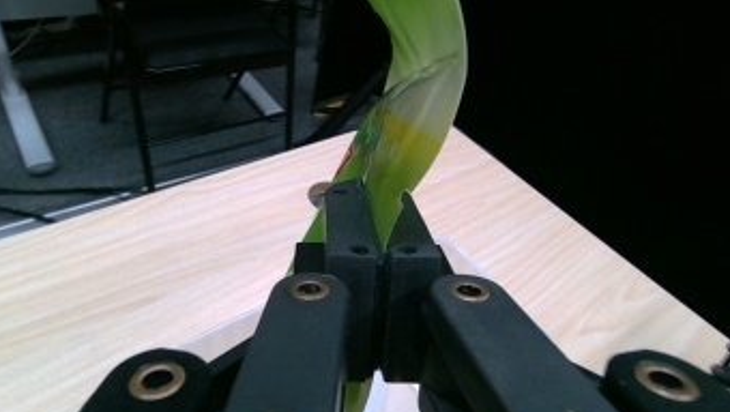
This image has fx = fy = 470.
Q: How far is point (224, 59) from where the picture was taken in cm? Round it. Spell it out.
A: one hundred eight centimetres
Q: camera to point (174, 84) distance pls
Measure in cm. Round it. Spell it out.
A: one hundred sixty-two centimetres
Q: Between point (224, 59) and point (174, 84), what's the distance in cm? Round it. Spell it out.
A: sixty-five centimetres
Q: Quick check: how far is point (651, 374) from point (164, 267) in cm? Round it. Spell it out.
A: thirty-nine centimetres
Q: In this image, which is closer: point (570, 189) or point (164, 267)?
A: point (164, 267)
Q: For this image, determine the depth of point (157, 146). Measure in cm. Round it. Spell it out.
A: one hundred thirty-seven centimetres
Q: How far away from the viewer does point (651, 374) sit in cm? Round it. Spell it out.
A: six centimetres
